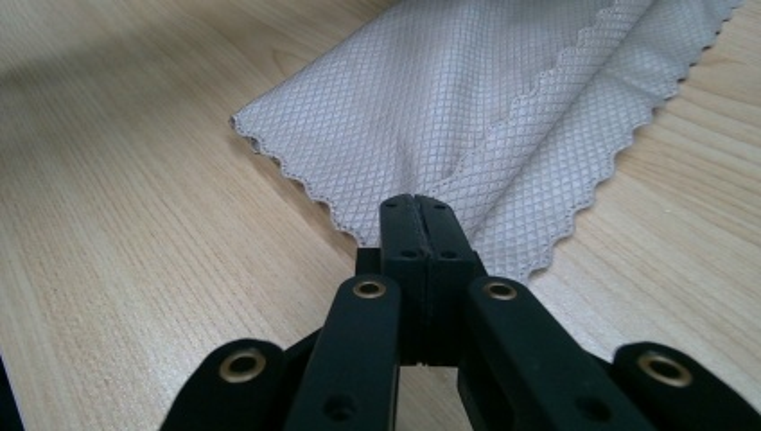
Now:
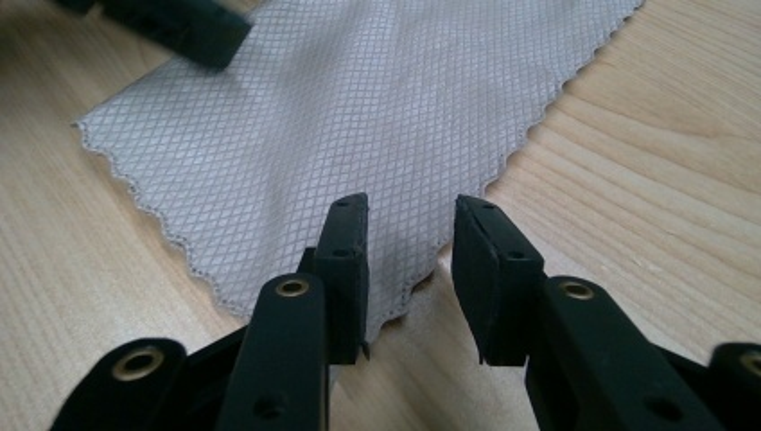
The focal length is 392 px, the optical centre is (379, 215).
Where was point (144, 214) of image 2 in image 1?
[311, 206]
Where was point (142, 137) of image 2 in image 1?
[301, 137]
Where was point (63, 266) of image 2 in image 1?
[244, 253]
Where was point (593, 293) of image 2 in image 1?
on the gripper
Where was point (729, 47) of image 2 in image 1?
out of view
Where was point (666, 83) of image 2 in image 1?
out of view
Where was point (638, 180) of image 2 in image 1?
out of view
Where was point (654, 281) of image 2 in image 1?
out of view
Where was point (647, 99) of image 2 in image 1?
out of view
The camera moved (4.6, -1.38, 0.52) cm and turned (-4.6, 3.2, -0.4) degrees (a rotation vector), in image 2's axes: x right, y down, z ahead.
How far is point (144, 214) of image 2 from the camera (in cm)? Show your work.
In image 1: (311, 206)
Lens distortion: small
Without the rotation = (311, 206) rotated by (4.6, -3.2, 0.4) degrees = (288, 174)
Disparity in x = 288 − 144 = 144 px
Pixels from centre = 288 − 379 = -91 px
Depth = (focal length × move right − pixels from centre × move ahead) / disparity = (392 × 4.6 − (-91) × 0.52) / 144 = (1803.2 − (-47.32)) / 144 = 1850.52 / 144 = 12.9 cm
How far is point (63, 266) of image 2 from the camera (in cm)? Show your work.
In image 1: (244, 253)
Lens distortion: small
Without the rotation = (244, 253) rotated by (4.6, -3.2, 0.4) degrees = (220, 221)
Disparity in x = 220 − 63 = 157 px
Pixels from centre = 220 − 379 = -159 px
Depth = (focal length × move right − pixels from centre × move ahead) / disparity = (392 × 4.6 − (-159) × 0.52) / 157 = (1803.2 − (-82.68)) / 157 = 1885.88 / 157 = 12.0 cm
